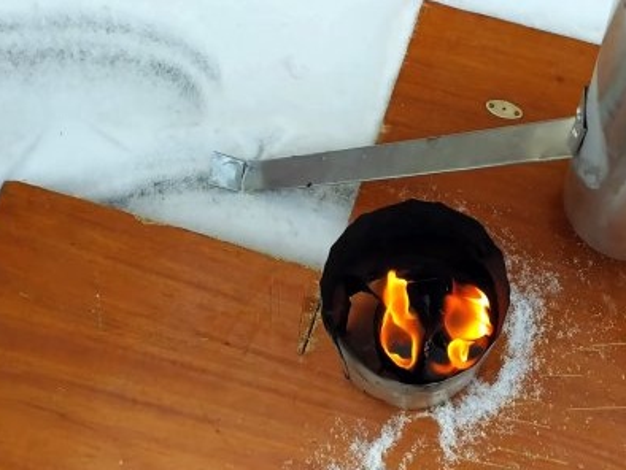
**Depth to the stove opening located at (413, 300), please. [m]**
0.87 metres

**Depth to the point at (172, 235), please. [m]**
0.95 metres

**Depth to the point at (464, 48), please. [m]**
1.01 metres

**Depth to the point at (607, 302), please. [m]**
0.94 metres

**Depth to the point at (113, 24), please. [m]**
1.06 metres

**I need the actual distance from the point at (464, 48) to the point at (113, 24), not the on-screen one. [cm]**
25 centimetres

